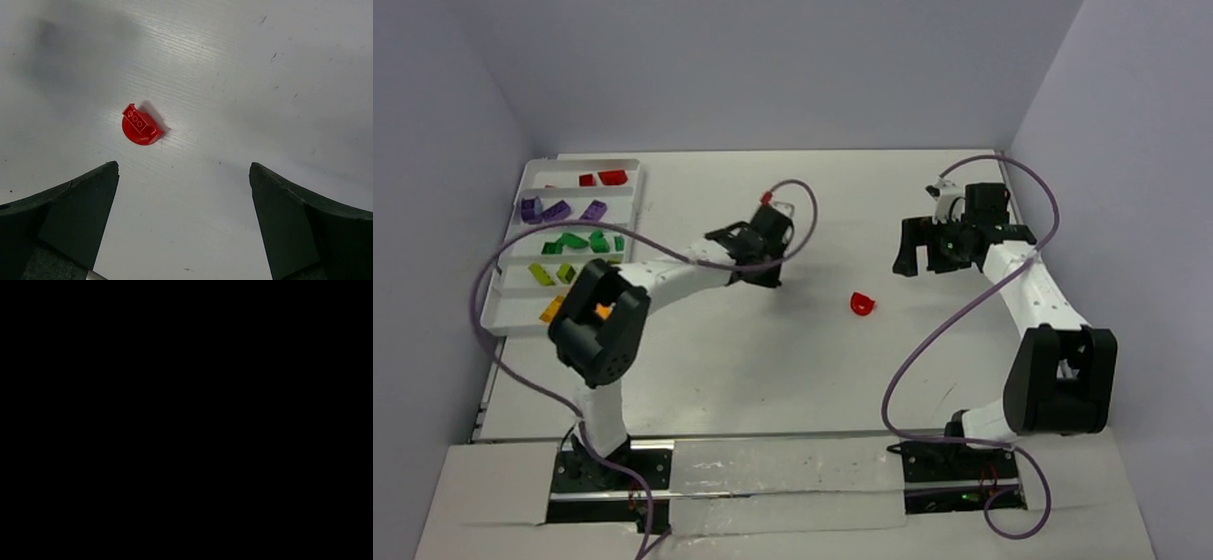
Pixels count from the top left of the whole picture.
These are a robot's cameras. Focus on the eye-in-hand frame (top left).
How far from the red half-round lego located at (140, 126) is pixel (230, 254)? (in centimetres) 19.0
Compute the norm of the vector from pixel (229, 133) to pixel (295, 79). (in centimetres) 8.4
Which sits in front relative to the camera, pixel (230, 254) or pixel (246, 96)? pixel (246, 96)
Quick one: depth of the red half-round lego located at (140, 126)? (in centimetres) 25.9
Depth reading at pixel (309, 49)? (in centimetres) 21.2
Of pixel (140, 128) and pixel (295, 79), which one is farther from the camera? pixel (140, 128)
